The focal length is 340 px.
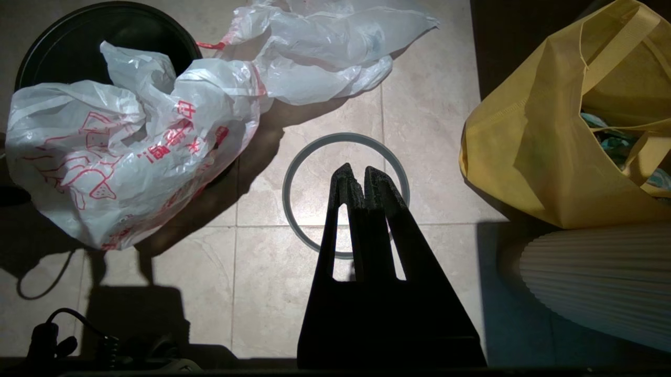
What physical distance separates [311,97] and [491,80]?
0.37 meters

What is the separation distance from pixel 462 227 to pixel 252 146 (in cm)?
43.1

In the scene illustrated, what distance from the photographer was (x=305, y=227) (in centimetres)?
62.7

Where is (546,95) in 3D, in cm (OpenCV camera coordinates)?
(25.2, -11.3, 40.4)

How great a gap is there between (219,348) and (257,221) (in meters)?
0.24

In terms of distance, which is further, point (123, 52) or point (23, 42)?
point (23, 42)

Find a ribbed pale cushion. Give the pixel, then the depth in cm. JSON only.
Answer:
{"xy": [592, 282], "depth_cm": 38.8}

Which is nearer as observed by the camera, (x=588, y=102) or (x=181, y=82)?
(x=181, y=82)

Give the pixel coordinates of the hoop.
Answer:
(346, 136)

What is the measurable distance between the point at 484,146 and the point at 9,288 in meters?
0.92

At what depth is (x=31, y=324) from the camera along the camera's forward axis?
2.058 feet

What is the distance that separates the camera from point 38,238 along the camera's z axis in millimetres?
655

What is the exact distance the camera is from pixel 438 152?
0.65 metres

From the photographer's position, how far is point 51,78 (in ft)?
1.46

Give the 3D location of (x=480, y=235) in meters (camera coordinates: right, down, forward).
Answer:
(0.265, 0.087, 0.624)

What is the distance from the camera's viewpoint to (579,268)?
0.41 m

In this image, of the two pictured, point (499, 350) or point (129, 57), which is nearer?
point (129, 57)

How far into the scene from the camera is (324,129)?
0.65m

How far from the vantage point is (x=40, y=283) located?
0.64 m
